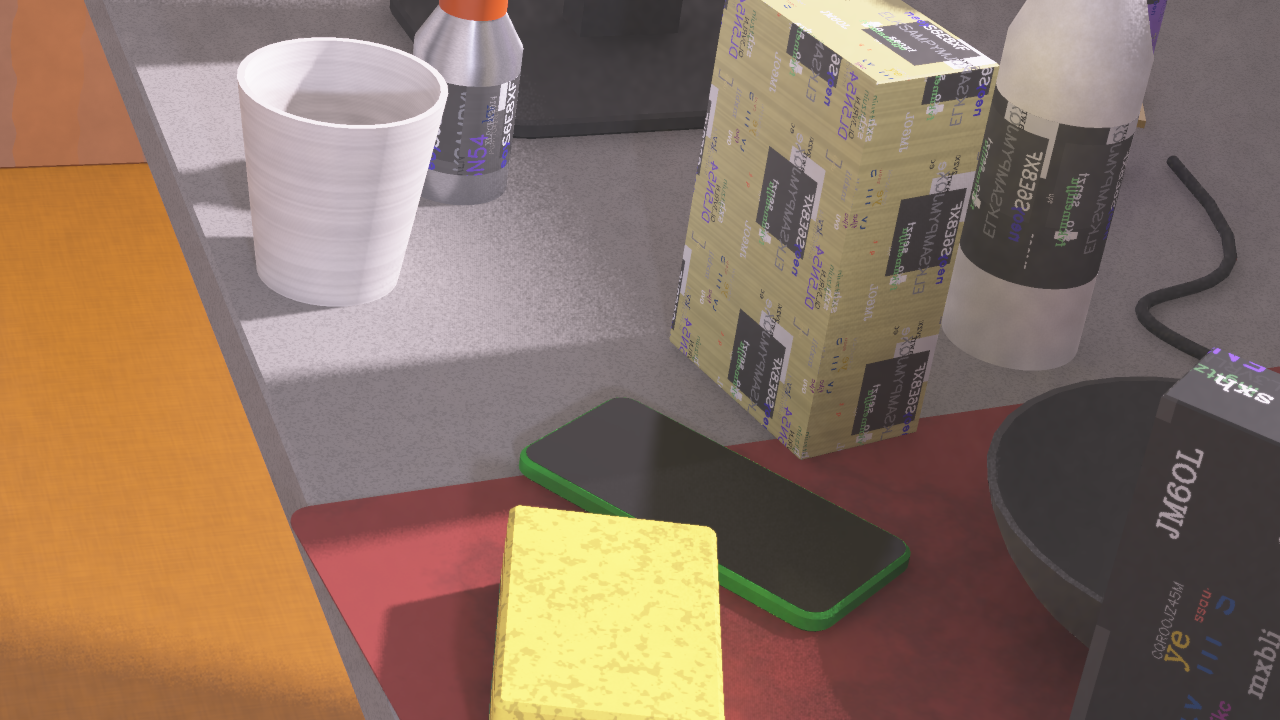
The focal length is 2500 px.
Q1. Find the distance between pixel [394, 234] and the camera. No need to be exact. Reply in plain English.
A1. The distance from the camera to pixel [394, 234] is 102cm.

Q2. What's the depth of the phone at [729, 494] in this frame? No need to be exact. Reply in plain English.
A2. The distance from the camera to the phone at [729, 494] is 93cm.

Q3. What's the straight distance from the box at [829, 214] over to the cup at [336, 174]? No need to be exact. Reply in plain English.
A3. The real-world distance between the box at [829, 214] and the cup at [336, 174] is approximately 20cm.

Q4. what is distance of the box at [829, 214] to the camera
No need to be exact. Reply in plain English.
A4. The z-distance from the camera to the box at [829, 214] is 93cm.

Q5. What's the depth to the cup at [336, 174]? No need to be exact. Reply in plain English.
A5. The cup at [336, 174] is at a depth of 99cm.

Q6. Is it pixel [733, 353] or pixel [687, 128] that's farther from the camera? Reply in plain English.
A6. Of pixel [733, 353] and pixel [687, 128], the one with the larger depth is pixel [687, 128].

